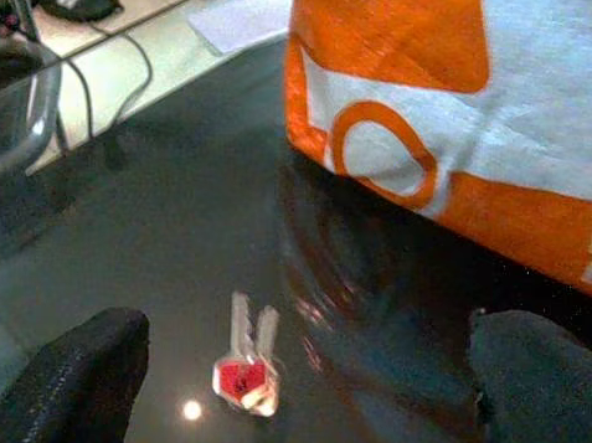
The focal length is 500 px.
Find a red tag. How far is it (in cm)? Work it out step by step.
Position in the image: (242, 377)
Edges: (220, 381), (264, 381)
Span in the image = 264 − 220 = 44 px
Real span ≈ 1.8 cm
Depth = focal length × real span ÷ span in the image = 500 × 1.8 ÷ 44 = 20.5 cm
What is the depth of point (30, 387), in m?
0.068
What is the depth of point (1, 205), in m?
0.275
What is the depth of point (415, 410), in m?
0.205
